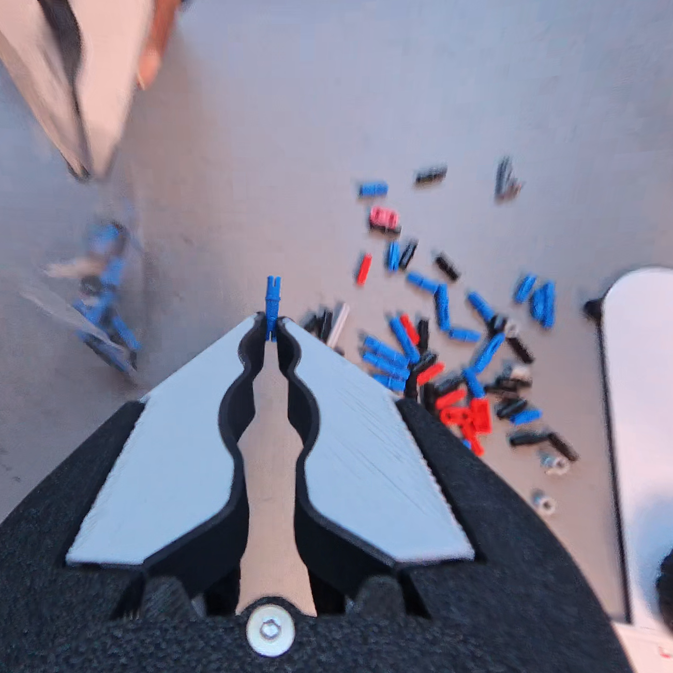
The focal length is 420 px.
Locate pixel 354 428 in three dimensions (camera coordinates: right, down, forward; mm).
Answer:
(3, 20, 89)

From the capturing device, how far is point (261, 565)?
0.584ft

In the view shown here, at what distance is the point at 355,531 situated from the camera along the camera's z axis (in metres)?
0.067

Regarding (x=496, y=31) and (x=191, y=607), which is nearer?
(x=191, y=607)

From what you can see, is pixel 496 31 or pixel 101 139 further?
pixel 496 31

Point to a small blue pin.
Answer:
(271, 308)

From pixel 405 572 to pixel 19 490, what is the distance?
0.188 meters

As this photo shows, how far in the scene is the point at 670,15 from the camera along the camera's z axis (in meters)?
0.316

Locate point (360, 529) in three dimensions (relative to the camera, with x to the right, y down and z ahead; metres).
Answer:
(0.003, 0.032, 0.067)

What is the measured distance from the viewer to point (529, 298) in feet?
0.794

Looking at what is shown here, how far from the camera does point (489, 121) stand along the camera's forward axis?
26.8cm

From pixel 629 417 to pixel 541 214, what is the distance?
116 mm

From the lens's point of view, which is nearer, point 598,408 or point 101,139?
point 101,139

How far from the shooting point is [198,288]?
0.207m

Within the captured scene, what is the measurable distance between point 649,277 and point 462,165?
115 millimetres

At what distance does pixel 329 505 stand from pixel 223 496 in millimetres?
18

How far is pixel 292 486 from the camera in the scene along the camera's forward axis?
7.50 inches

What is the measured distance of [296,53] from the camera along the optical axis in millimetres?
257
